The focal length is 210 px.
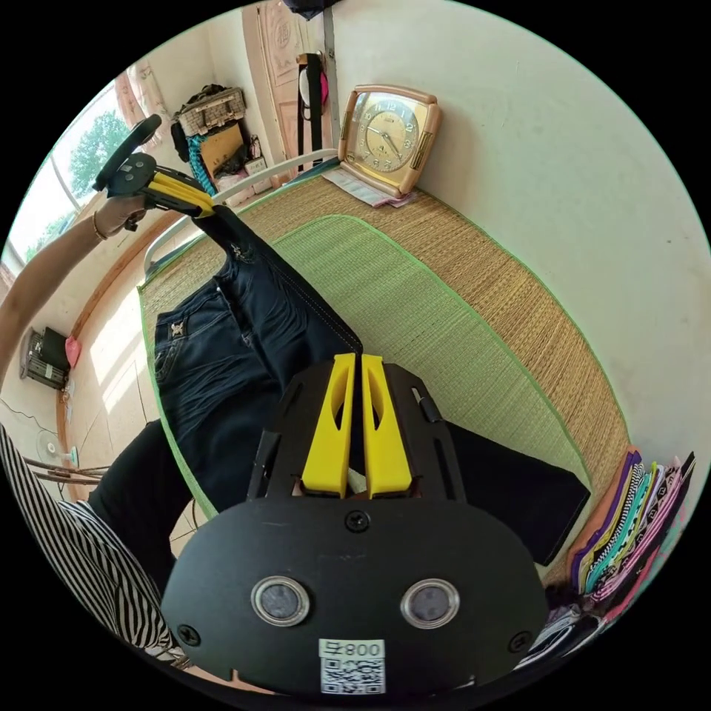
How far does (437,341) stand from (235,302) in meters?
0.432

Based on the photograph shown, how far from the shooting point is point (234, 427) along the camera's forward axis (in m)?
0.330

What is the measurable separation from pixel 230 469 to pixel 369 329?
0.371 m

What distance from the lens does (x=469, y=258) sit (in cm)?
44.5

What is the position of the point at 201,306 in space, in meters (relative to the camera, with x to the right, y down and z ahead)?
(-0.379, -0.132, 0.409)

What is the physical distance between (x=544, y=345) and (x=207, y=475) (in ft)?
2.524

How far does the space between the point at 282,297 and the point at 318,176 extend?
577mm

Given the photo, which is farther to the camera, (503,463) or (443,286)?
(443,286)

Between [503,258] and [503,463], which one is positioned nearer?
[503,463]

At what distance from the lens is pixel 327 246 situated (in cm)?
46.6

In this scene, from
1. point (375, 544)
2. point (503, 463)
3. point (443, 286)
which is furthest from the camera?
point (443, 286)

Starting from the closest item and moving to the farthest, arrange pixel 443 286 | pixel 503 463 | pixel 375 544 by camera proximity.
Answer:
pixel 375 544 → pixel 503 463 → pixel 443 286

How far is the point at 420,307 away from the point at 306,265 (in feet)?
0.911

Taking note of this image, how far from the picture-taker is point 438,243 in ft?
1.512

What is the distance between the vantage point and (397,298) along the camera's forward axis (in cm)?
41.4

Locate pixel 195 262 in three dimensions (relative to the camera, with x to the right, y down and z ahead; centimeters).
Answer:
(-49.3, -29.8, 47.3)

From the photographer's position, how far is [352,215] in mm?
502

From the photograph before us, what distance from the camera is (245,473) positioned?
0.305 m

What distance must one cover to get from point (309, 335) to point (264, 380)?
0.116m

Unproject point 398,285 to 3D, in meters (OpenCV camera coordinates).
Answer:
(0.084, -0.161, 0.421)

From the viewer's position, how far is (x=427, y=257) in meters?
0.447

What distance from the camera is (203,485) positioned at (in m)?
0.292
